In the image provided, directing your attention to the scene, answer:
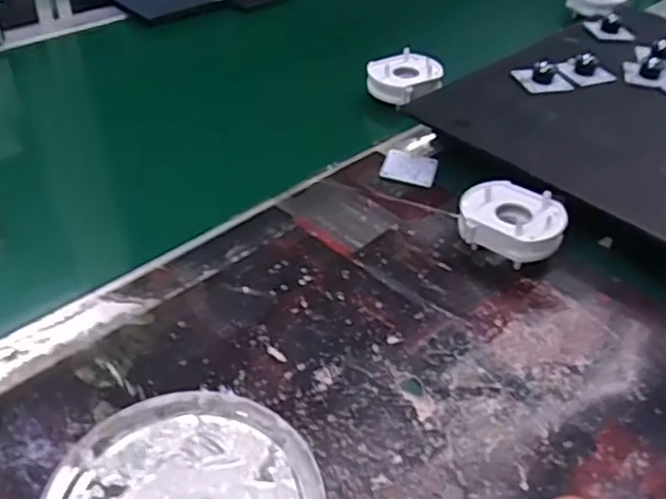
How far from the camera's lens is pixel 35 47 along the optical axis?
0.772 metres

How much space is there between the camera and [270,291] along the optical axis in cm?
42.7

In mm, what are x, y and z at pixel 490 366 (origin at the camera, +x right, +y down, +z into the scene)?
(95, 70, 389)

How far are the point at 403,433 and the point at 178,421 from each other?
0.399 ft

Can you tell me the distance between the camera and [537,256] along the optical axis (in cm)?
44.3

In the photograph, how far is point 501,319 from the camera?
1.373ft

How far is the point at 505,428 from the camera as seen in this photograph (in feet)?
1.160

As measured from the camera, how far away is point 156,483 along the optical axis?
1.050 feet

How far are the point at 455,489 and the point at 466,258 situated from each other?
0.182m

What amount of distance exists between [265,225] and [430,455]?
0.700ft

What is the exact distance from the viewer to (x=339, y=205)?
1.649 feet

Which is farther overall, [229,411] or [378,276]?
[378,276]

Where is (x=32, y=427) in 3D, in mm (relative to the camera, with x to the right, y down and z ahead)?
(-159, 94, 342)

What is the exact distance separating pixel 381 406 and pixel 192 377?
110mm

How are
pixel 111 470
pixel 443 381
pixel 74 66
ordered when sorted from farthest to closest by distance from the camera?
pixel 74 66 > pixel 443 381 > pixel 111 470

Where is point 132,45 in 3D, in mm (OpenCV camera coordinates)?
(-249, -253, 802)

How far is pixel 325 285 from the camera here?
1.420 ft

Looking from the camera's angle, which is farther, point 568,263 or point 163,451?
point 568,263

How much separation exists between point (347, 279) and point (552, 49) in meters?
0.394

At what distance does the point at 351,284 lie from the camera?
0.436 metres

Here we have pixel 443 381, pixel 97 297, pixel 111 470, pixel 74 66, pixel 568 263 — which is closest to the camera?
pixel 111 470

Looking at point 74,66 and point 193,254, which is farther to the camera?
point 74,66

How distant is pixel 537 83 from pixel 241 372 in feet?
1.324
